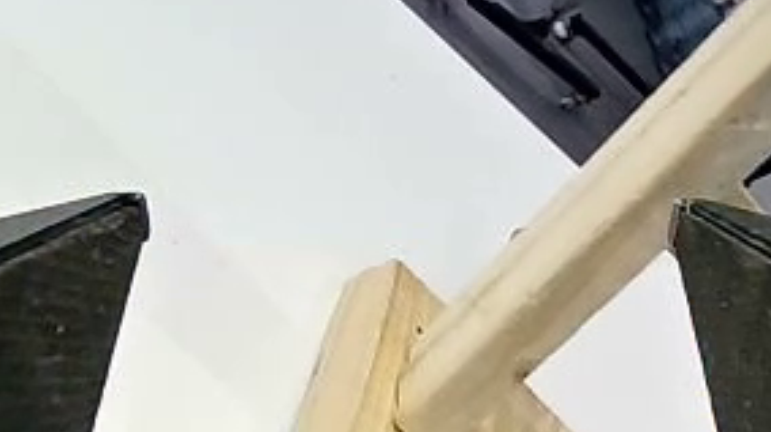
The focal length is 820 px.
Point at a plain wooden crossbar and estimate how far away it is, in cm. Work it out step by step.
Pixel: (769, 39)
Edges: (679, 71), (765, 154)
Apparent size = sqrt((765 - 679)^2 + (154 - 71)^2) = 120 px
Actual size ≈ 2.9 cm
Depth = focal length * actual size / apparent size = 820 * 2.9 / 120 = 19.8 cm
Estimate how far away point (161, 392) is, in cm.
22.4
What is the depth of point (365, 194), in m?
0.346
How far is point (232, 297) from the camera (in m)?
0.262
